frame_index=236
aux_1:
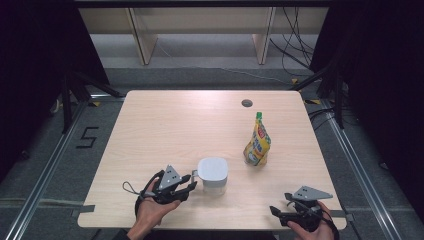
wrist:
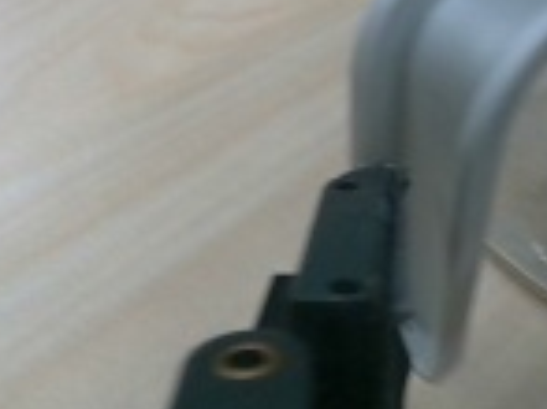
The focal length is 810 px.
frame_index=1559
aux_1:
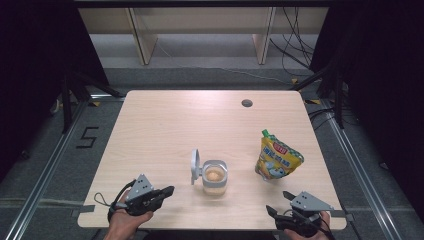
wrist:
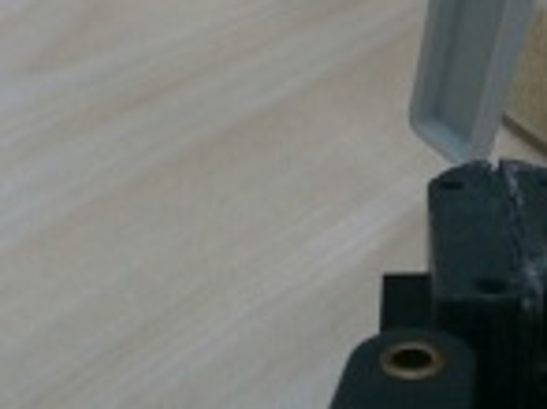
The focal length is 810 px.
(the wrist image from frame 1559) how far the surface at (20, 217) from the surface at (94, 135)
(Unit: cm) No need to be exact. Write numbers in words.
three centimetres
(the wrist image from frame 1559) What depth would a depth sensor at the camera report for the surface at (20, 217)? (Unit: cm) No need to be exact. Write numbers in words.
twenty-one centimetres
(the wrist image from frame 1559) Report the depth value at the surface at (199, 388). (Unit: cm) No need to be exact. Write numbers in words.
eighteen centimetres
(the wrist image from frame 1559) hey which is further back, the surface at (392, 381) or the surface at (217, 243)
the surface at (217, 243)
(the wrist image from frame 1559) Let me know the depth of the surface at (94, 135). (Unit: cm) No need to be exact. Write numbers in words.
twenty-three centimetres
